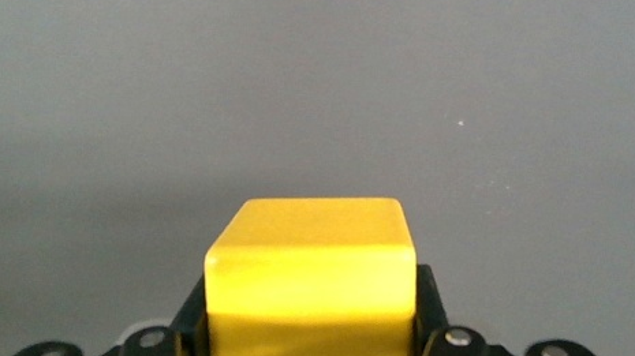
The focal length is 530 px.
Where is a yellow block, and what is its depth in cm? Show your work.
Location: (309, 277)
Opposite edges: (209, 318), (413, 318)
Size in pixels = 413 − 209 = 204 px
Actual size ≈ 4.7 cm
Depth = focal length × actual size / size in pixels = 530 × 4.7 / 204 = 12.2 cm
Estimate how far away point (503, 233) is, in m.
0.566
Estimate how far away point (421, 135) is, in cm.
54.7
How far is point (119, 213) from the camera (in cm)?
56.8
